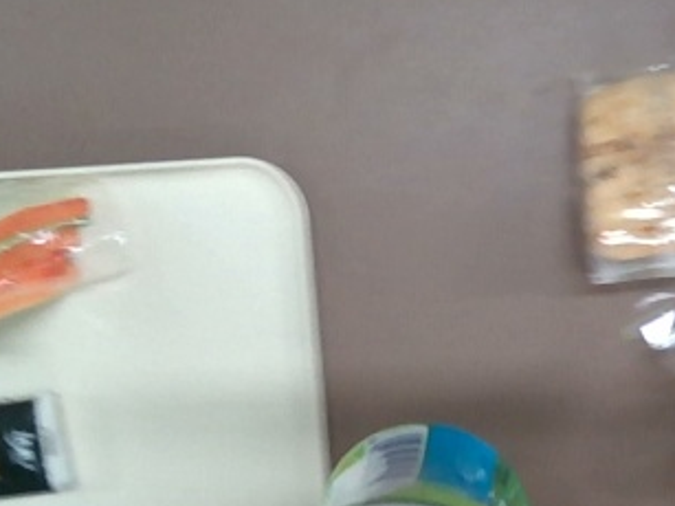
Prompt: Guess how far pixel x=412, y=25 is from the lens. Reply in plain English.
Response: The depth of pixel x=412, y=25 is 46.4 centimetres.

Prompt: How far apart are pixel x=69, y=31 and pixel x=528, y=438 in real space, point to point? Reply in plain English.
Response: distance from pixel x=69, y=31 to pixel x=528, y=438 is roughly 33.4 centimetres

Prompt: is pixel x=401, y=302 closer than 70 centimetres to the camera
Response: Yes

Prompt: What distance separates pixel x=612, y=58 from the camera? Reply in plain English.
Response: The camera depth at pixel x=612, y=58 is 44.8 centimetres.

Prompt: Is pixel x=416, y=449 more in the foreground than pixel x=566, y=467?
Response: Yes

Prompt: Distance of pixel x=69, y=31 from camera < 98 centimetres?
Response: Yes

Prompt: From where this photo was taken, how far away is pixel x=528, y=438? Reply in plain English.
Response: The depth of pixel x=528, y=438 is 46.5 centimetres.

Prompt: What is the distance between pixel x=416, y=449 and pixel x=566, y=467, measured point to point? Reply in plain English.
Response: Pixel x=566, y=467 lies at a distance from pixel x=416, y=449 of about 31.3 centimetres.

